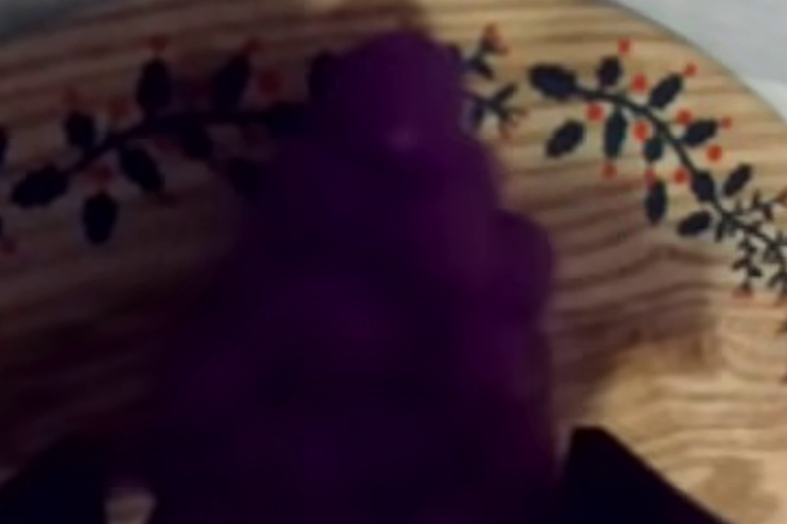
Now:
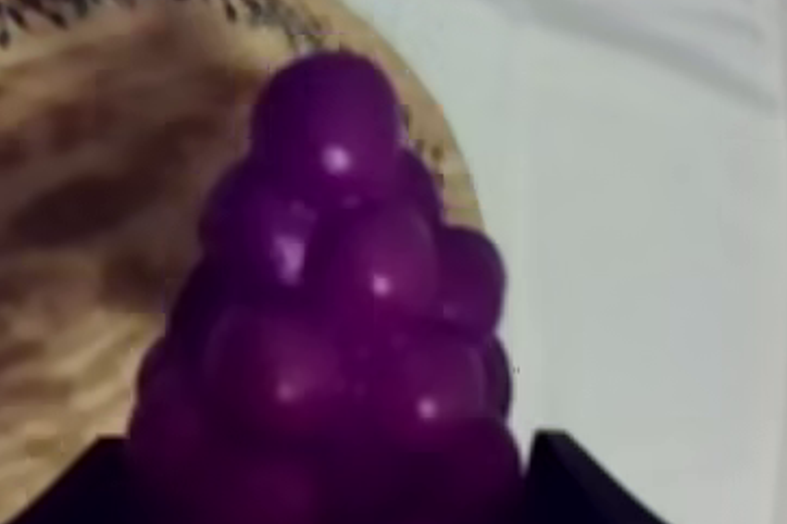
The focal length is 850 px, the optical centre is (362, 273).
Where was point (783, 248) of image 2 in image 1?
out of view
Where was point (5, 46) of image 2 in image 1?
[107, 243]
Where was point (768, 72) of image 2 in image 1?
out of view
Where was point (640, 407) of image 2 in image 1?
out of view
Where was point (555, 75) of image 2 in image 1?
out of view
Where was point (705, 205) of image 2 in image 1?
out of view
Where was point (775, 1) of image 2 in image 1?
out of view
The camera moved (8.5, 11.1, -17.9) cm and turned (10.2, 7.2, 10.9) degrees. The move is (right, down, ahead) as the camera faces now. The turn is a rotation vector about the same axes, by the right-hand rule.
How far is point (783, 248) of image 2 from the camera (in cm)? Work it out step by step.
Match in image 1: out of view, so can't triangulate
Depth ≈ 47.5 cm
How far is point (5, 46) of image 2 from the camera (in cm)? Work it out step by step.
Match in image 1: (107, 243)
Lens distortion: too large to triangulate
Depth ≈ 29.2 cm
